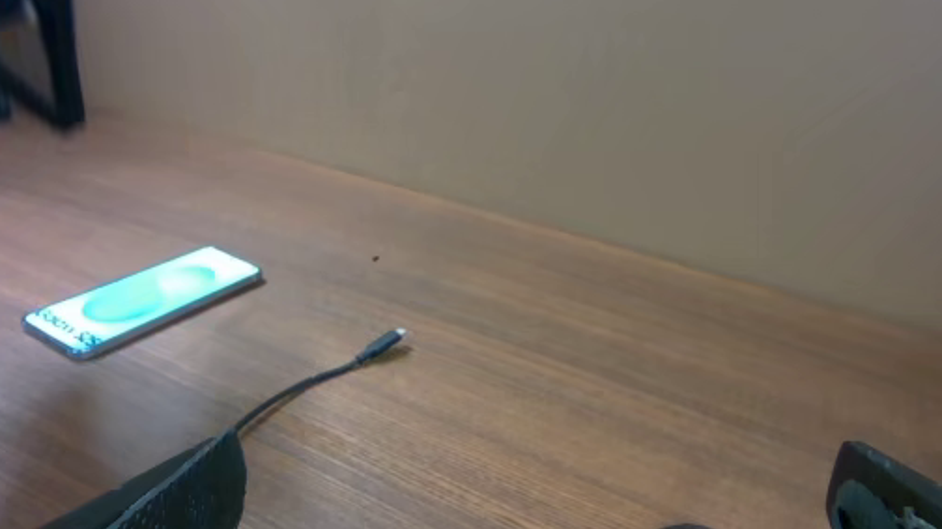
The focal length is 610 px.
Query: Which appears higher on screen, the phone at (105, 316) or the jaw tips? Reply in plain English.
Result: In the picture, the phone at (105, 316) appears higher than the jaw tips.
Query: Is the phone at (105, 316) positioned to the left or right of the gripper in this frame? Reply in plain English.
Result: For alignment with the phone at (105, 316), the direction of travel is left.
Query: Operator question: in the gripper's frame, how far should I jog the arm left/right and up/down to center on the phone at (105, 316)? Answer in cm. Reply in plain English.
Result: In the gripper's frame, pointing the fingers straight at the phone at (105, 316) calls for a shift of 30.0 cm left and 14.5 cm down.
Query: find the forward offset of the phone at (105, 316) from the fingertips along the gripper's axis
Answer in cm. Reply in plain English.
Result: Along the tool axis, the phone at (105, 316) sits beyond the tool tip by 28.3 cm.
